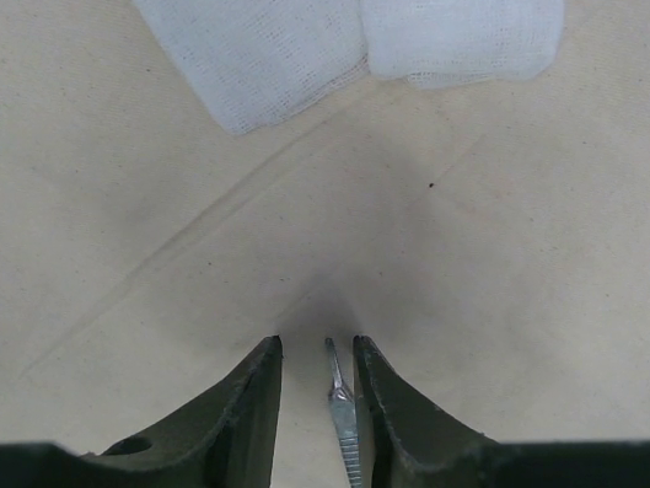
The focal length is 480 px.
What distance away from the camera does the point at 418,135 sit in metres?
0.13

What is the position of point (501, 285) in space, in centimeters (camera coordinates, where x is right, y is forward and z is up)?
(5.3, 14.1, -1.3)

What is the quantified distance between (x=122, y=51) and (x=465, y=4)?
0.09 meters

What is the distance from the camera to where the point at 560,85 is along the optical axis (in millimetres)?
121

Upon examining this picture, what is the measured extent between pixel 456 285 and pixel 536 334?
0.03 m

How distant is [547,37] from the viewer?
11.6cm

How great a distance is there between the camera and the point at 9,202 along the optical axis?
13.9 centimetres

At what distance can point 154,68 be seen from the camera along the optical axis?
126mm

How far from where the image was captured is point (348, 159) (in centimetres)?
13.1

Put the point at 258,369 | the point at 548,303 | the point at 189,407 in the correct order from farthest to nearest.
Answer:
1. the point at 548,303
2. the point at 258,369
3. the point at 189,407

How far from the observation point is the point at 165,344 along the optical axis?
15.3cm

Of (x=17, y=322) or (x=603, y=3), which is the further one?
(x=17, y=322)

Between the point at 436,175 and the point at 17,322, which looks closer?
the point at 436,175

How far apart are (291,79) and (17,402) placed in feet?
0.46

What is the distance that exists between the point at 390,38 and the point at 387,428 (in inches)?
3.53

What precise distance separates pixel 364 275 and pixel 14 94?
106 mm

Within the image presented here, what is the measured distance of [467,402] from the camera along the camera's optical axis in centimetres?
15.5

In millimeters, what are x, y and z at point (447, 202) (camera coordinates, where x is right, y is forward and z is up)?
(34, 133, 12)

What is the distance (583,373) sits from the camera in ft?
0.49

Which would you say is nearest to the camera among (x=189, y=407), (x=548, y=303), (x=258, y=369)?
(x=189, y=407)

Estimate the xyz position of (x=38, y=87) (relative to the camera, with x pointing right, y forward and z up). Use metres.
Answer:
(-0.074, 0.128, 0.040)

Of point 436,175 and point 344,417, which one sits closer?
point 436,175

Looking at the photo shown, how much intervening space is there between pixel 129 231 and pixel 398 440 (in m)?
0.10
